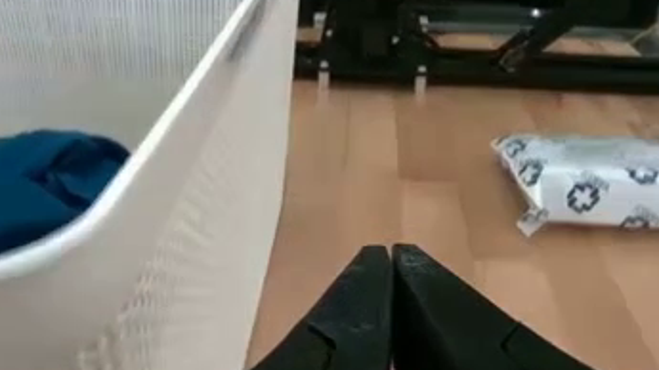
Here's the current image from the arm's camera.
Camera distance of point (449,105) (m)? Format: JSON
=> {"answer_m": 0.666}
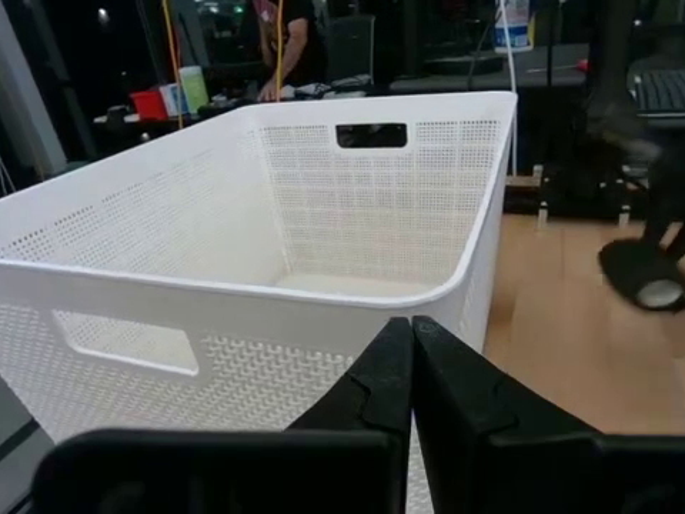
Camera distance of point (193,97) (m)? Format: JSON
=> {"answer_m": 2.302}
